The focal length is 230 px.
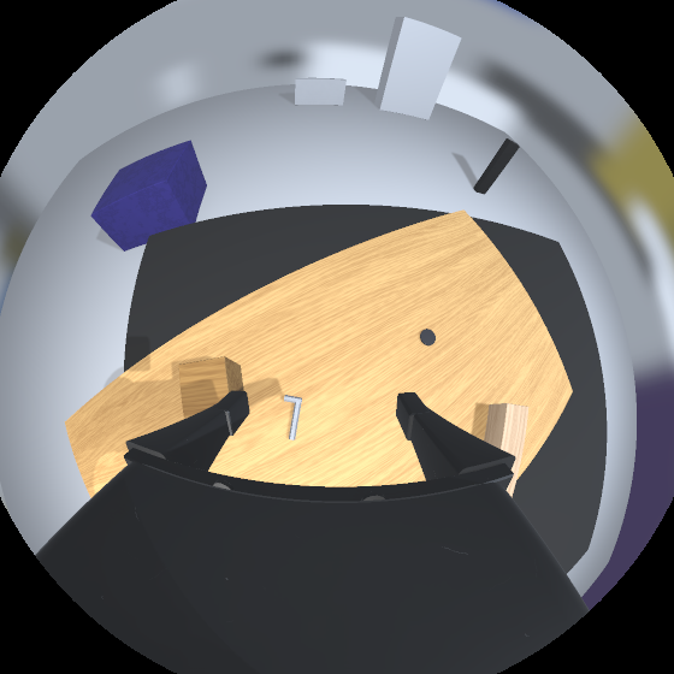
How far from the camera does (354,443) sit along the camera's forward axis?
0.634 feet

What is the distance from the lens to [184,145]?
2.570 feet

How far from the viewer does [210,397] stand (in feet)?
0.496

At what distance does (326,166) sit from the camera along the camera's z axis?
4.290ft

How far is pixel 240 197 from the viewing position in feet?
3.794

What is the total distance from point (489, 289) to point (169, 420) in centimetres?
40.6

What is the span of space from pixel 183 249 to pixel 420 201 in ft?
4.995

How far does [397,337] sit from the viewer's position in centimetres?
22.6

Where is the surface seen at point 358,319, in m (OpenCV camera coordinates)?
(0.021, -0.017, 0.226)

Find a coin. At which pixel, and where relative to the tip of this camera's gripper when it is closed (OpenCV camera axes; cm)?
(427, 337), offset (10.2, -3.4, 11.6)

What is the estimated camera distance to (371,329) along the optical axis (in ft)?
0.738

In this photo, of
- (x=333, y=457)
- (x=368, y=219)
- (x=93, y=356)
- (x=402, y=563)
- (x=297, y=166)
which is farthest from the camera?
(x=297, y=166)

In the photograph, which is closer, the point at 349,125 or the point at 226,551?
the point at 226,551

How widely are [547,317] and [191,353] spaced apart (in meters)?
0.492

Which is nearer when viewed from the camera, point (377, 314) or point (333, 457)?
point (333, 457)

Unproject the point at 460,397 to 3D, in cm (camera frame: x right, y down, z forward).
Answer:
(13.0, 6.4, 21.5)

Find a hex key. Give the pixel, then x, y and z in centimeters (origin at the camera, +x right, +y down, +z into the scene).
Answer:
[295, 414], at (-3.6, 6.7, 19.1)

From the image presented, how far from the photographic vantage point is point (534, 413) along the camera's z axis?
218mm

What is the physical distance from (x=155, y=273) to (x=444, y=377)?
357 millimetres

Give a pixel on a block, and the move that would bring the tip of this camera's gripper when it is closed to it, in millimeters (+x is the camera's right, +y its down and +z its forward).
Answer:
[207, 383], offset (-89, 1, 43)
